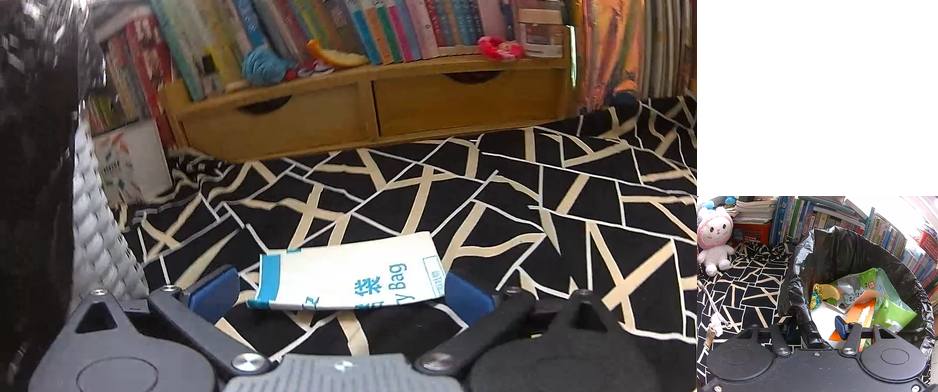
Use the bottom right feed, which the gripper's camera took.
[request] please estimate depth for the black-and-white patterned cloth at (x=747, y=286)
Use inches.
[reply] Roughly 12.6 in.
[request] I need to know which is nearer the camera, the spot at (x=912, y=292) or the spot at (x=757, y=318).
[reply] The spot at (x=912, y=292), by the look of it.
[request] Please verify whether the lens is less than 3 in from the spot at (x=801, y=261). Return a boolean.
[reply] False
[request] Who is nearer to the camera, the spot at (x=902, y=276) or the spot at (x=884, y=217)?
[reply] The spot at (x=902, y=276) is the nearer one.
